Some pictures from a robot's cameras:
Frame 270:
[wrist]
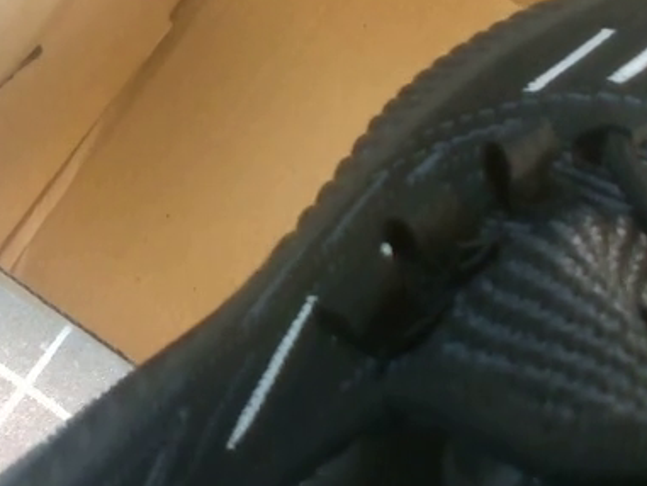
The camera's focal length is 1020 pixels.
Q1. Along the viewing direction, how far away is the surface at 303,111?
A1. about 402 mm

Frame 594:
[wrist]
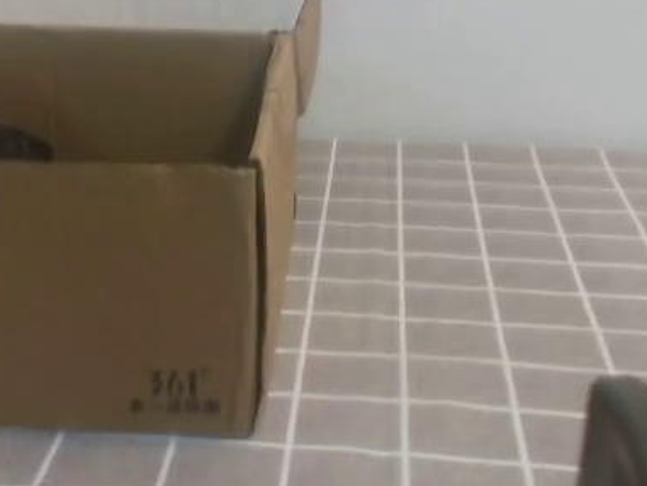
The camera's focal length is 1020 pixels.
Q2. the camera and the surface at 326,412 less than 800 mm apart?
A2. yes

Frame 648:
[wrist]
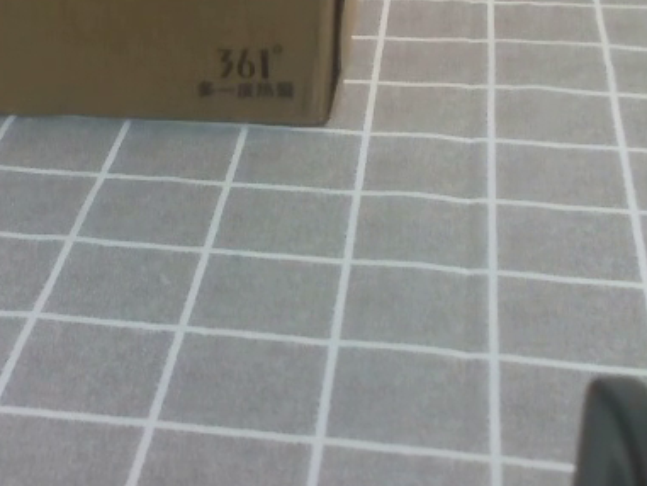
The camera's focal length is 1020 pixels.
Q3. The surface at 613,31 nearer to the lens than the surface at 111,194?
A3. no

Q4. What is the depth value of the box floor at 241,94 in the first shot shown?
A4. about 402 mm

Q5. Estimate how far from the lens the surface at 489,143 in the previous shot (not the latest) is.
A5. about 795 mm

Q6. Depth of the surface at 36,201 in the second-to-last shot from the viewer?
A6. about 370 mm

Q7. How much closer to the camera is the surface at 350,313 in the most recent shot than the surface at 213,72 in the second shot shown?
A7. 242 mm

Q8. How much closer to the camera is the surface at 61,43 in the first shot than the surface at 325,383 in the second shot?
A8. 161 mm

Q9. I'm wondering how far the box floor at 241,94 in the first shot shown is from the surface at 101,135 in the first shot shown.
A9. about 57 mm

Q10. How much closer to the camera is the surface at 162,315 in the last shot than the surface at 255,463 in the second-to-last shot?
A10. 91 mm

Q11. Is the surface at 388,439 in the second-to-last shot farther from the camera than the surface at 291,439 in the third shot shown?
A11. yes

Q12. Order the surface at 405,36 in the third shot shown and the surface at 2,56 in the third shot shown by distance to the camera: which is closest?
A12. the surface at 2,56 in the third shot shown

